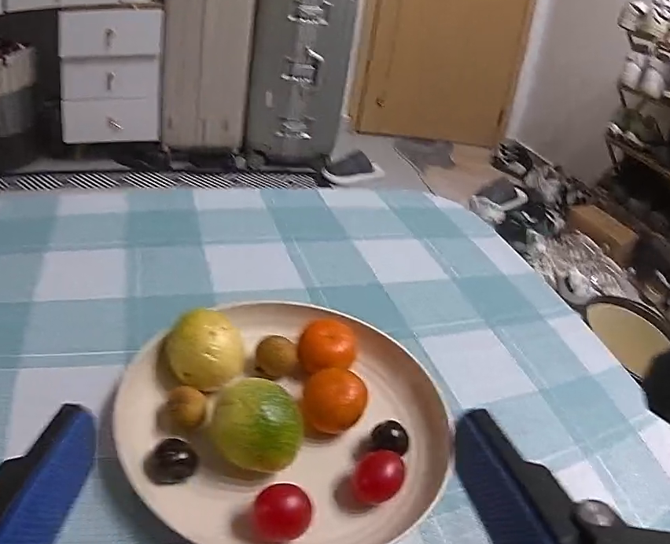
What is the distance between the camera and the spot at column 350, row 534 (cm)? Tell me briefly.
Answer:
25.8 centimeters or so.
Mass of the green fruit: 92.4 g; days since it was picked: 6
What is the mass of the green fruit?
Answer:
The green fruit has a mass of 92.4 g.
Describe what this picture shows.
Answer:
A gripper reaches toward a round plate of assorted fruit on a checked tablecloth, with suitcases, drawers, a door and shoes in the background.
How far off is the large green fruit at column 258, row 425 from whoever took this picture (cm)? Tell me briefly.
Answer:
Roughly 26.3 centimeters from the viewpoint.
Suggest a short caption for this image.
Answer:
Fruit plate on a checked tablecloth
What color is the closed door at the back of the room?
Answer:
Light brown
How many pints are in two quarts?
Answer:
Four pints
